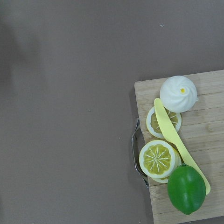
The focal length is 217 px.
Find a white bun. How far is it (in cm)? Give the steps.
Location: (178, 92)
Opposite edges: (171, 76), (186, 110)
Size in pixels = √((186 − 171)² + (110 − 76)²) = 37 px
Actual size ≈ 5.9 cm
Depth = focal length × actual size ÷ size in pixels = 217 × 5.9 ÷ 37 = 34.6 cm
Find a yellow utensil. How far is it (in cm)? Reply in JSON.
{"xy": [175, 140], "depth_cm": 35.1}
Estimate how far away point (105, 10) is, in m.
0.40
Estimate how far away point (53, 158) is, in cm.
36.4
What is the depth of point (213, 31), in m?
0.40
